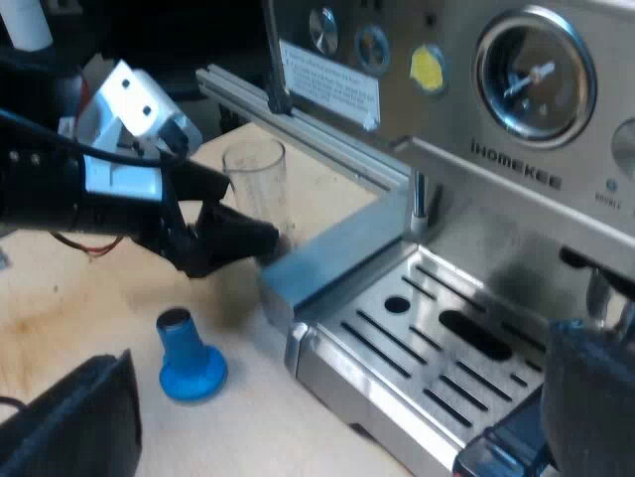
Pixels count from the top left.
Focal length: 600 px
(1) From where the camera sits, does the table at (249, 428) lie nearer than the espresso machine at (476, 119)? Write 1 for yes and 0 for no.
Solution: 0
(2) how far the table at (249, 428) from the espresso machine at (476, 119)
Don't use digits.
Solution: Two hundred ninety-nine millimetres.
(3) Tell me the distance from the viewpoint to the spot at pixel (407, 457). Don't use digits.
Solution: Three hundred eighty-one millimetres.
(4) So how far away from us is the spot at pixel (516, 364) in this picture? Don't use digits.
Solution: Three hundred ninety-six millimetres.
